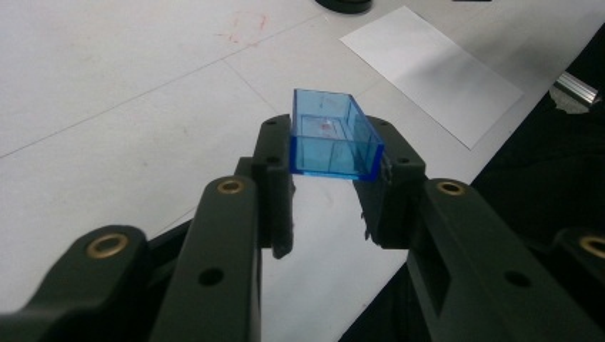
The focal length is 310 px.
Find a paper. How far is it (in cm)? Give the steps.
Position in the image: (463, 94)
Opposite edges: (376, 20), (496, 121)
Apparent size = √((496 - 376)² + (121 - 20)²) = 157 px
Actual size ≈ 14.7 cm
Depth = focal length · actual size / apparent size = 310 · 14.7 / 157 = 29.0 cm
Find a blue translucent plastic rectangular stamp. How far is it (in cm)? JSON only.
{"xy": [337, 146], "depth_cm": 9.6}
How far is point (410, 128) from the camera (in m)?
0.244
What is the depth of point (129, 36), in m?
0.238
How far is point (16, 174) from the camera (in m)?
0.172
